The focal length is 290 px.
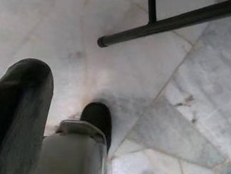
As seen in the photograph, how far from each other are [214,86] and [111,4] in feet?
0.961

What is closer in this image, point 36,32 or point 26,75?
point 26,75

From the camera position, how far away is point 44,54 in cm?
63.1

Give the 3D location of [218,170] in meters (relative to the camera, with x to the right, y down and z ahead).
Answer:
(0.226, 0.181, 0.646)

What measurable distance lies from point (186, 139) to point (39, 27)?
0.411 meters

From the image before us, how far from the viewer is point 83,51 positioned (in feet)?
2.068

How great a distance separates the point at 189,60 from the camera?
632 mm

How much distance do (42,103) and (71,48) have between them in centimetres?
55.2

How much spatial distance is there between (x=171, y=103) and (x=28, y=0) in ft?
1.291

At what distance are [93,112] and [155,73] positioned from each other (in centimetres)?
16.0

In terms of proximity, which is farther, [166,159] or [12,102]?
[166,159]

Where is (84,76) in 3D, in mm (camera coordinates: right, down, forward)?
(-68, -22, 634)

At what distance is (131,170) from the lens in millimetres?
646

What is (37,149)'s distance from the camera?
0.304 ft

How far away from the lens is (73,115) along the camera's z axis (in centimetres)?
63.9

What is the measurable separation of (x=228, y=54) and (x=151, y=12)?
0.259m

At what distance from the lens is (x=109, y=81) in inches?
24.97

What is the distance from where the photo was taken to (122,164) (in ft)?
2.118

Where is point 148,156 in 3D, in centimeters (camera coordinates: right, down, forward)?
(7.3, 14.9, 64.4)

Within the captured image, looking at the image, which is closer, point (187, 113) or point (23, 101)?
point (23, 101)

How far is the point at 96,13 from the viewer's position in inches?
24.61
